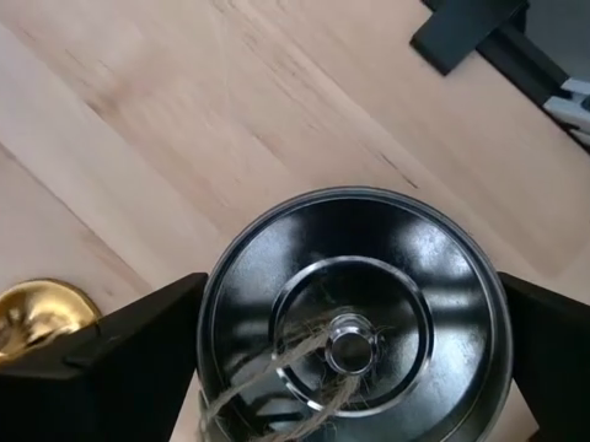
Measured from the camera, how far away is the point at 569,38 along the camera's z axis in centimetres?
18.8

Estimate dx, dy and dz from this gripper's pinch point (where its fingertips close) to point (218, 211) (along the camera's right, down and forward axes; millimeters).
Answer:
(-55, -25, 98)

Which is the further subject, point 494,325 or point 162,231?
point 162,231

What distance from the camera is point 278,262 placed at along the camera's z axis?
9.5 centimetres

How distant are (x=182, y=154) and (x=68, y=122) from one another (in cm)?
6.3

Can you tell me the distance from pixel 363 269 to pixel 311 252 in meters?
0.013

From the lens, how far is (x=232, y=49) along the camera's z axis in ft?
0.675

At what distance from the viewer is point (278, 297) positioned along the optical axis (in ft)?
0.310

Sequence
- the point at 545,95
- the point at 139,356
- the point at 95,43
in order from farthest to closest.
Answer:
the point at 95,43 → the point at 545,95 → the point at 139,356

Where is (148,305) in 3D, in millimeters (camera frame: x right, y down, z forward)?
(-31, 18, 85)

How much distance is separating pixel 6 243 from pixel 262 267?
18.9 centimetres

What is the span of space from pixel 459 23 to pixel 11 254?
0.258 metres

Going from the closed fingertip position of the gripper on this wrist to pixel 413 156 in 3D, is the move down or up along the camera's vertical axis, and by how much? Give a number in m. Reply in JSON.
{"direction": "up", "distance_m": 0.053}

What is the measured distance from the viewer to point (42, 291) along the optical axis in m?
0.213

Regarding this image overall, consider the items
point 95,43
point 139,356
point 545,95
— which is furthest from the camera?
point 95,43

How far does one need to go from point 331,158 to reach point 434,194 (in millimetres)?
55

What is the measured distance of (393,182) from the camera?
0.199 m

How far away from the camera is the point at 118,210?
0.211 metres

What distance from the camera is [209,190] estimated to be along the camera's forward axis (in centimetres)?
20.7

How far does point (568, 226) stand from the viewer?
0.631ft

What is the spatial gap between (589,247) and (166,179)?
0.218 m

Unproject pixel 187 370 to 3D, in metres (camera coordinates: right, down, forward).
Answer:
(-0.025, 0.035, 0.093)

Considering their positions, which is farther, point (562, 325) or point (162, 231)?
point (162, 231)

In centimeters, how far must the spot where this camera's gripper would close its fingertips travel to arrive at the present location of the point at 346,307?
1.7

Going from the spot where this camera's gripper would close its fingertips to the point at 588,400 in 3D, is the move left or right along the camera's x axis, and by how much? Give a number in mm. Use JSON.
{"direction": "right", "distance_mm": 38}

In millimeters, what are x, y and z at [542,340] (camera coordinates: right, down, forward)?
(52, 25, 80)

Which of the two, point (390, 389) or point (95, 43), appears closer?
point (390, 389)
